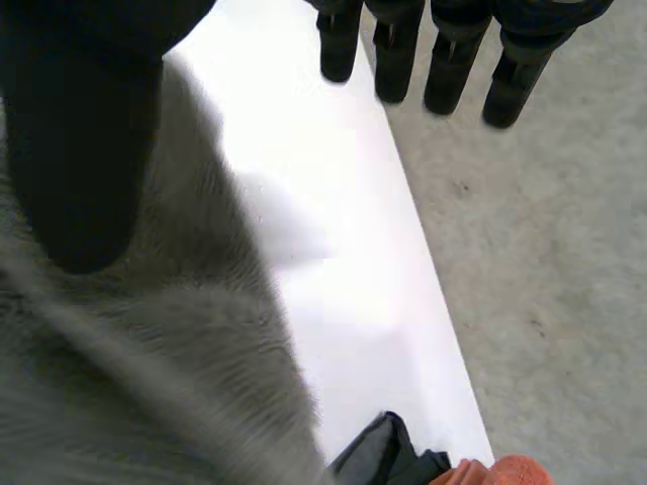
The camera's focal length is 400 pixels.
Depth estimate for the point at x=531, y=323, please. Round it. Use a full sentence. In camera coordinates, the point at x=531, y=323 has a depth of 21 in.
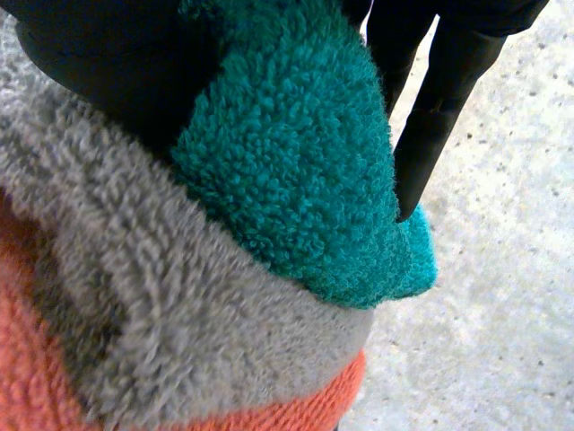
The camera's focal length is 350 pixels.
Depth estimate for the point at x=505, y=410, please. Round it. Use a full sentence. In camera coordinates, the point at x=505, y=410 has a depth of 18 in.
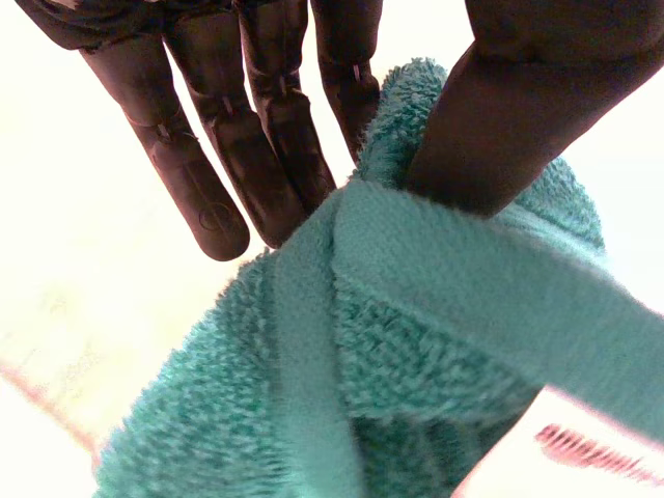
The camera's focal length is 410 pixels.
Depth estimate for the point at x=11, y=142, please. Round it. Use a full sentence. In camera coordinates, the point at x=11, y=142 has a depth of 19 in.
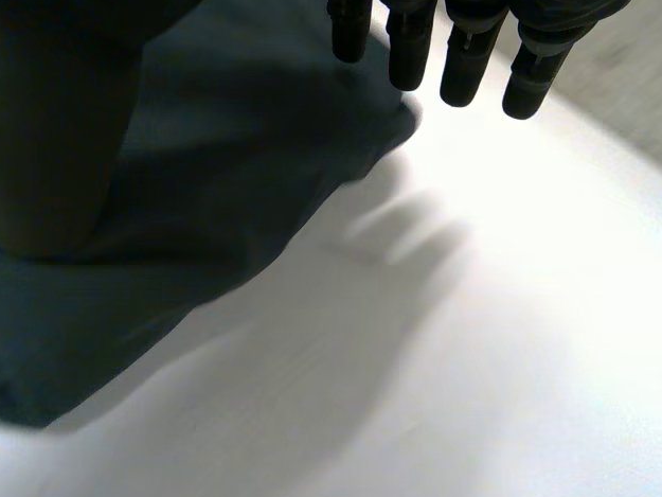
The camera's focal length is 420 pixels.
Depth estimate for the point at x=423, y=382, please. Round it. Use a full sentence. In camera coordinates, the point at x=423, y=382 has a depth of 6 in.
